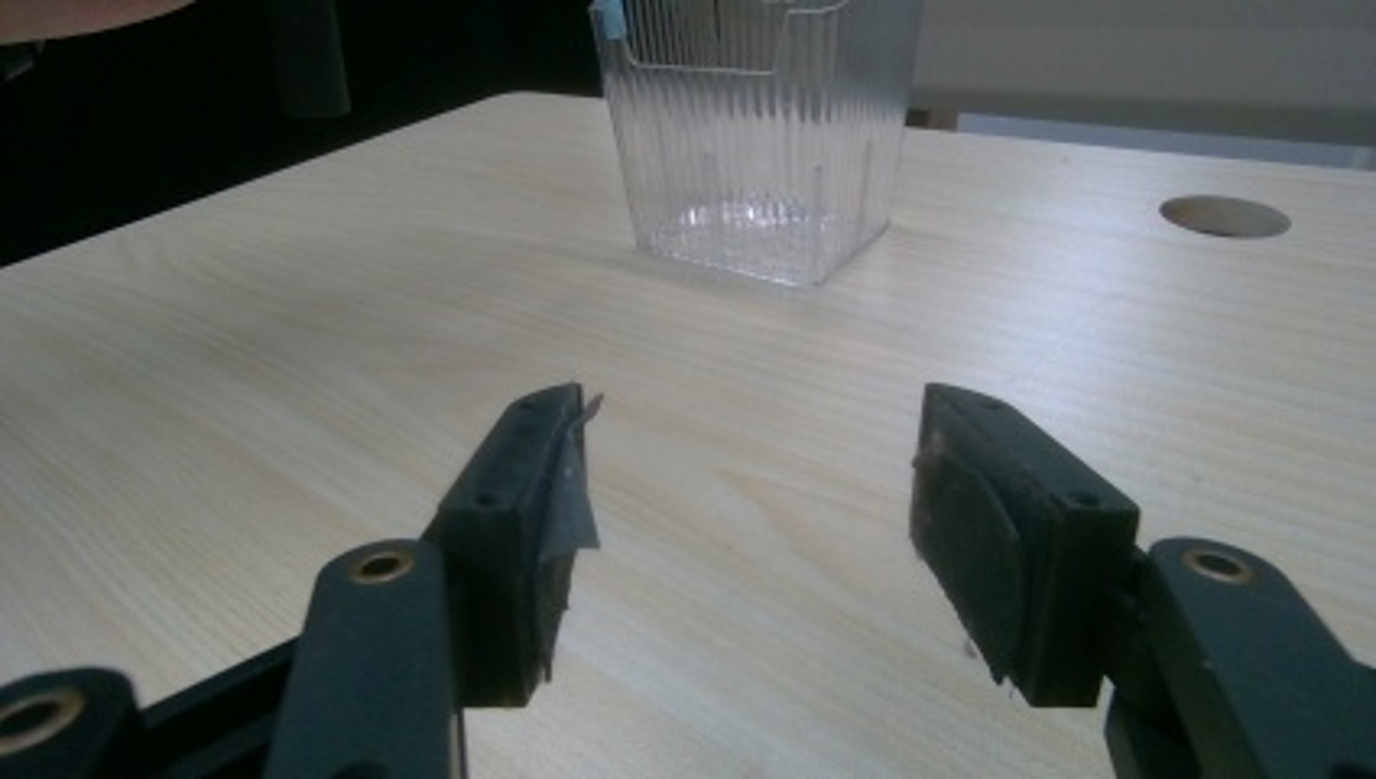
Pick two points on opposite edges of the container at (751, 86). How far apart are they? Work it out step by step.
Physical span: about 12.3 cm
Edges: (618, 142), (900, 142)
Span in the image = 900 - 618 = 282 px
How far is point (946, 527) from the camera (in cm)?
9.0
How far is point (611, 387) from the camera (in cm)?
25.0
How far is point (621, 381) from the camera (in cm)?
25.3
